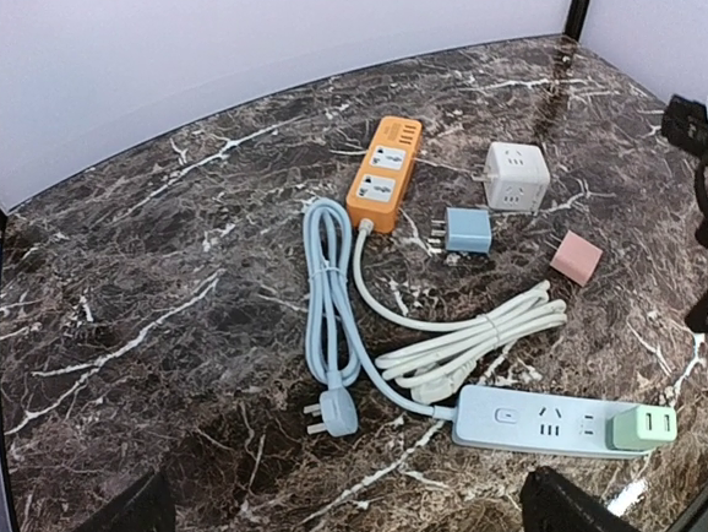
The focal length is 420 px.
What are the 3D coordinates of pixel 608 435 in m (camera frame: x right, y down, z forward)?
(0.200, 0.131, 0.269)

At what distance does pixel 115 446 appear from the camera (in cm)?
29.9

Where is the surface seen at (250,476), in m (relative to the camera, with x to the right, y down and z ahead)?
(-0.080, 0.162, 0.291)

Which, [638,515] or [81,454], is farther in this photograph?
[81,454]

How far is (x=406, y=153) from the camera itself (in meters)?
0.450

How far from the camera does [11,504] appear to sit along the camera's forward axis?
26.1 cm

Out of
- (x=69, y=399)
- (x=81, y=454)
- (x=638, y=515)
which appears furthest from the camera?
(x=69, y=399)

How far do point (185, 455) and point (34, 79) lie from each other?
50.0 cm

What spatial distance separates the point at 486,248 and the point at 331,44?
1.371 ft

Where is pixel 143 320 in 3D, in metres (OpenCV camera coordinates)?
(-0.204, 0.052, 0.371)

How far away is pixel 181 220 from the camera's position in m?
0.444

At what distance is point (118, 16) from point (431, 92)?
45.0 centimetres

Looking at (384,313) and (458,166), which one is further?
(458,166)

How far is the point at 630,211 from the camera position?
0.443 metres

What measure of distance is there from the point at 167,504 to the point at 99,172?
555mm

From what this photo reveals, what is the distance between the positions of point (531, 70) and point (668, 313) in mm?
475

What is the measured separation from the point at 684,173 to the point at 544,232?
0.319 meters

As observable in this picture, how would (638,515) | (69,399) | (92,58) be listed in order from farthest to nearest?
(92,58), (69,399), (638,515)

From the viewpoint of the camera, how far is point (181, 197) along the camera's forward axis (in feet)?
1.526

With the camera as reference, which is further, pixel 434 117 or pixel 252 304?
pixel 434 117

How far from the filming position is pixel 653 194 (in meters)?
0.462

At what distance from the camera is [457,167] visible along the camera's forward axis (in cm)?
48.2

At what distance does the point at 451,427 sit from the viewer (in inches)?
12.21
